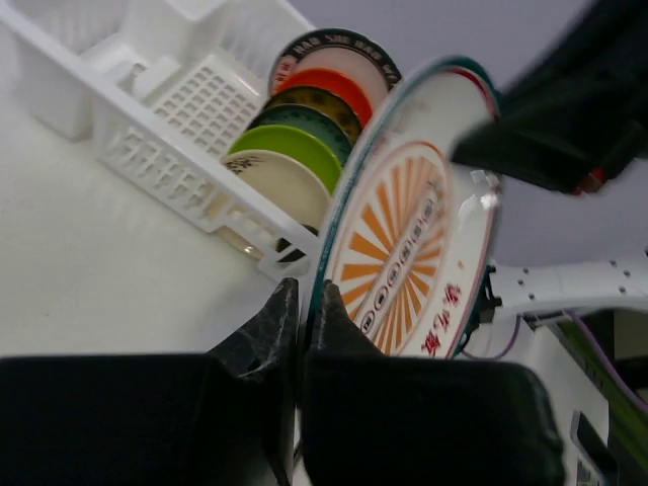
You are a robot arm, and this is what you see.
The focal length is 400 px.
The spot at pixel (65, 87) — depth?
13.5 inches
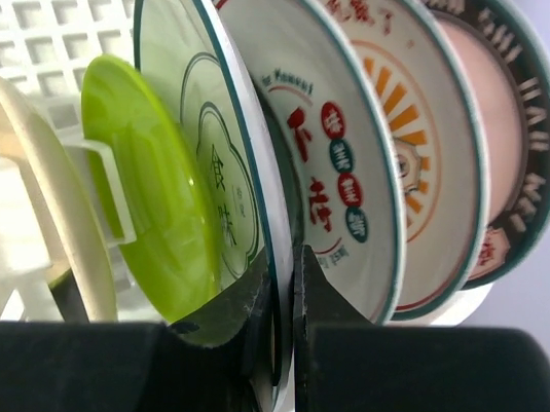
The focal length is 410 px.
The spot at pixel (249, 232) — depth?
6.4 inches
